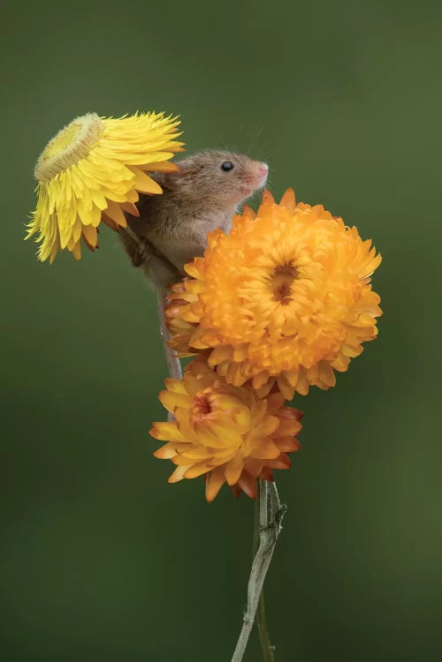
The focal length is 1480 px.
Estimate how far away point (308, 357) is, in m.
0.30
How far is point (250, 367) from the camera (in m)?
0.31
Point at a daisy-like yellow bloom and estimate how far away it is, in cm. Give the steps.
Position in the image: (279, 298)
Endpoints: (171, 342), (380, 258)
Apparent size = sqrt((380 - 171)^2 + (342 - 258)^2) = 225 px
Real size: about 4.7 cm
Depth = focal length * real size / apparent size = 1480 * 4.7 / 225 = 30.9 cm
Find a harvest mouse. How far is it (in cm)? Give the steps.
Position in the image: (189, 212)
Endpoints: (136, 265), (244, 155)
Apparent size = sqrt((244 - 136)^2 + (265 - 155)^2) = 154 px
Real size: about 3.5 cm
Depth = focal length * real size / apparent size = 1480 * 3.5 / 154 = 33.6 cm
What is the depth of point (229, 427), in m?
0.31
